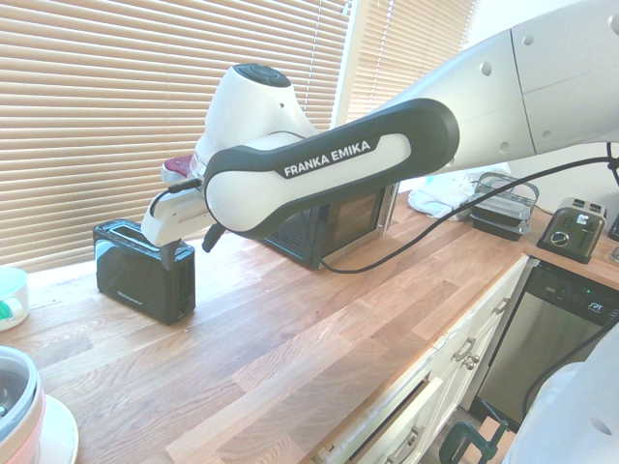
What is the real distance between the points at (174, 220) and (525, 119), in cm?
41.0
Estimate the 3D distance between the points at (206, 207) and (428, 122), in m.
0.35
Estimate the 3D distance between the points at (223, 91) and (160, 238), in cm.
21.0
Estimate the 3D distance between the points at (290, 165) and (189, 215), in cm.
23.5
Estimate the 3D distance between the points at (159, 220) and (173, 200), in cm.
3.3
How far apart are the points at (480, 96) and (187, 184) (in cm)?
35.3
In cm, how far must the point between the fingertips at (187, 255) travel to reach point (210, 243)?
4.4
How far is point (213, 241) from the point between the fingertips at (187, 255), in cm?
5.0
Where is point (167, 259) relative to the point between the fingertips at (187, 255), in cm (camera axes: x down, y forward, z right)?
0.2, -6.0, -1.1
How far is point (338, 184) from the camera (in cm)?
34.6
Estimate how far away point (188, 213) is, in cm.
52.5
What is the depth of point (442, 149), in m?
0.31
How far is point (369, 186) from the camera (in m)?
0.34
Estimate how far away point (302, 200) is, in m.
0.36
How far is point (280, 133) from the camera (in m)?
0.45
